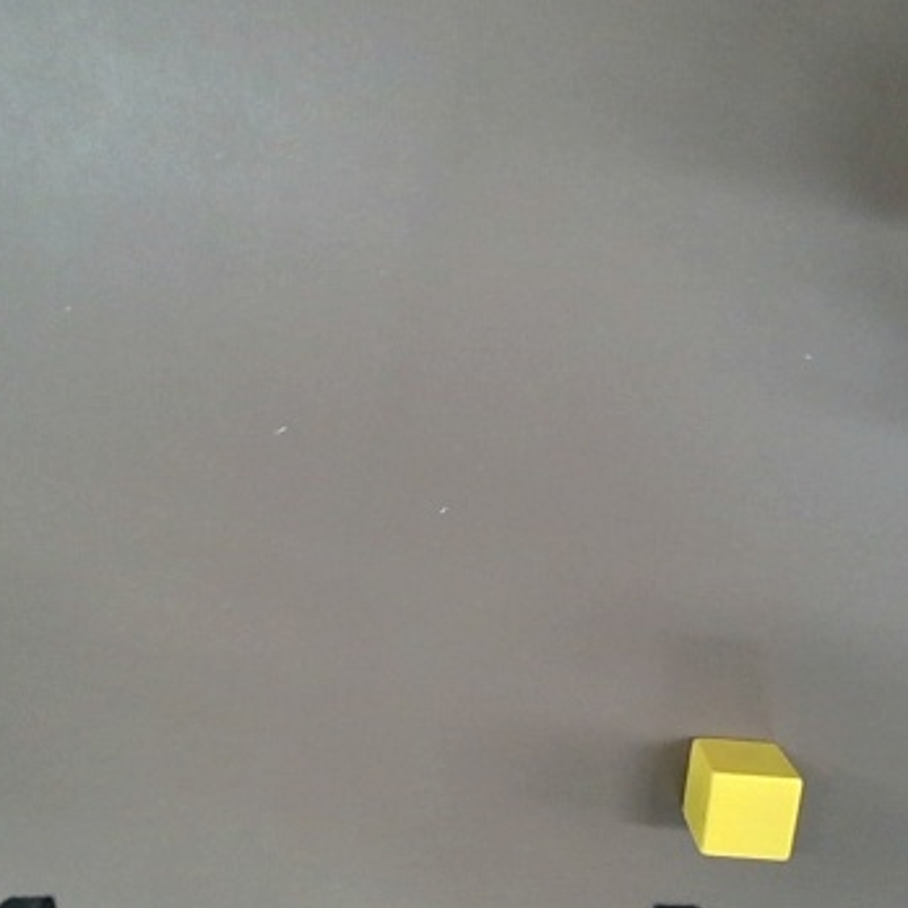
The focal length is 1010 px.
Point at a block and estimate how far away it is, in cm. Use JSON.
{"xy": [745, 800], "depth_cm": 54.7}
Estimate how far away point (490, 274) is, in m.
0.533
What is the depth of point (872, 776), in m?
0.593
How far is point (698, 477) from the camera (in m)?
0.555
